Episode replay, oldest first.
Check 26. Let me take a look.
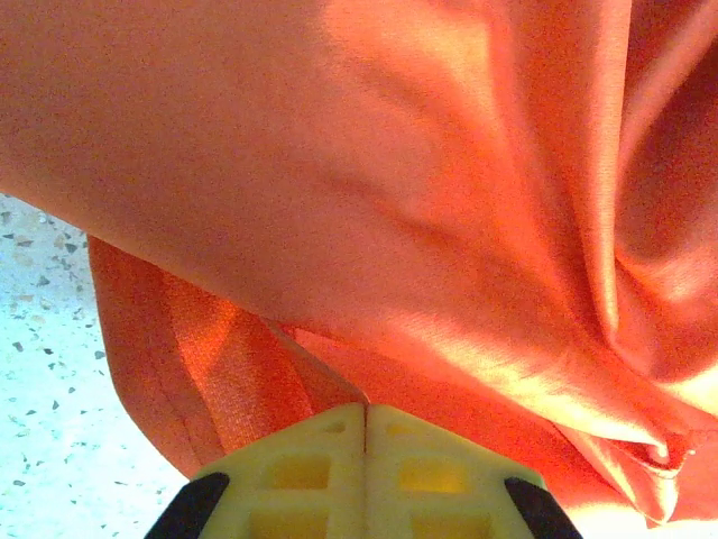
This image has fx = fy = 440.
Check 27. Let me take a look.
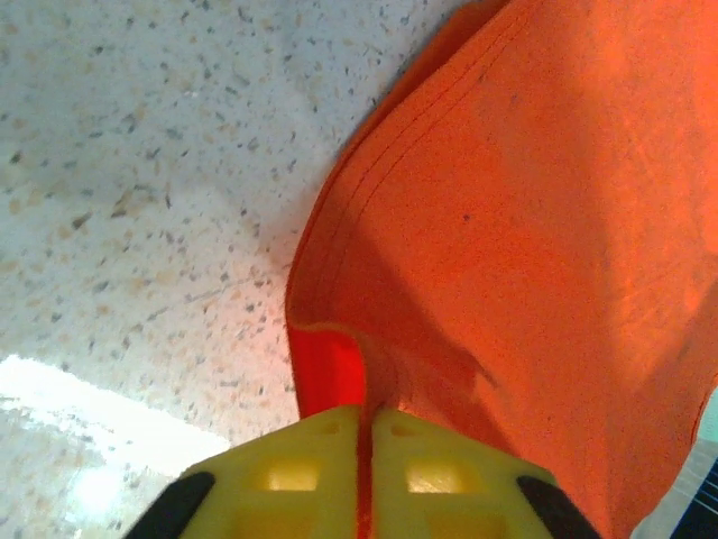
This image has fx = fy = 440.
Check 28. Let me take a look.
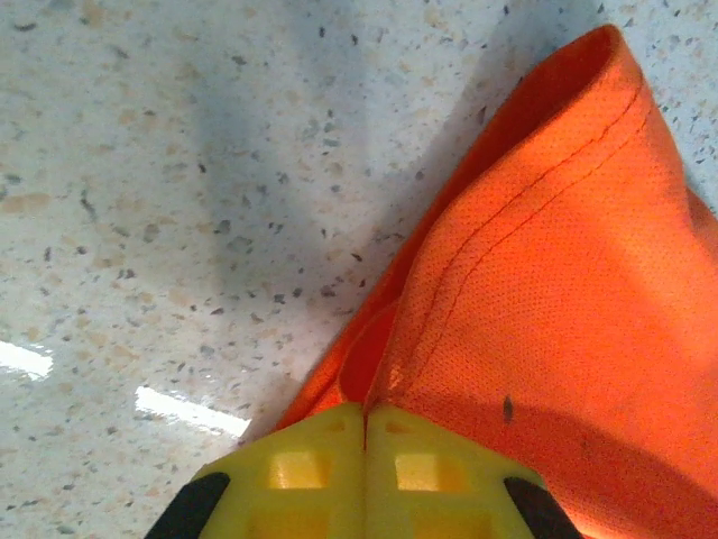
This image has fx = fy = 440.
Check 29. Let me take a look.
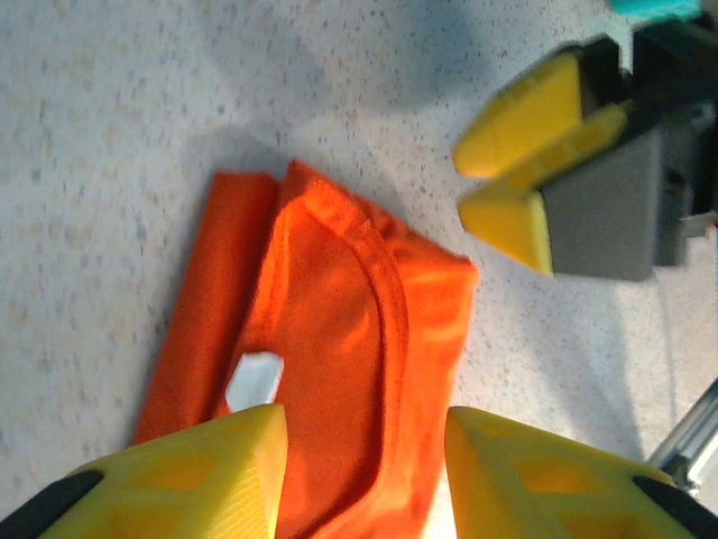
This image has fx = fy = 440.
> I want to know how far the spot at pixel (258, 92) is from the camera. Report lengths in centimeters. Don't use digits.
Twenty centimetres.
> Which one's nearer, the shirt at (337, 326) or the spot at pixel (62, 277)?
The spot at pixel (62, 277).
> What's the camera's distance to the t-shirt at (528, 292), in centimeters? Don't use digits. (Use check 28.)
Twelve centimetres.
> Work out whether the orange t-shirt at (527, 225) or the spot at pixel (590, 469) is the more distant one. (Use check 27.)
The spot at pixel (590, 469).
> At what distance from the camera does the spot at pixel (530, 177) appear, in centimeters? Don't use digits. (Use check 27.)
Twenty centimetres.
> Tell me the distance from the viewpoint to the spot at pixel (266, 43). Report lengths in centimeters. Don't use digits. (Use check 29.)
Twenty centimetres.
